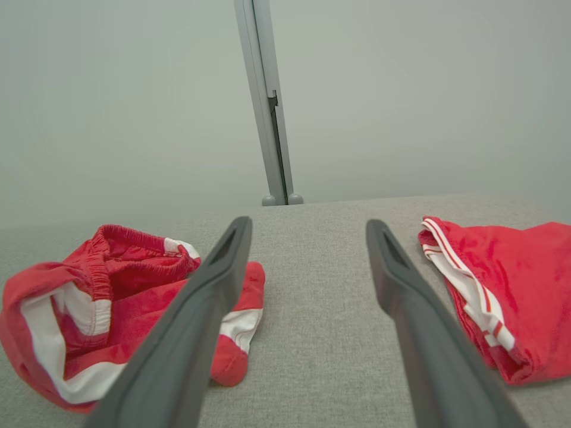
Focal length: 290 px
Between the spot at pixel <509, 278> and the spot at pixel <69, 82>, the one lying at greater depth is the spot at pixel <69, 82>.
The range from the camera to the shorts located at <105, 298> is 23.3cm.
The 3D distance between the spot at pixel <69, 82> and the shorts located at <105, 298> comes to 69.4cm.
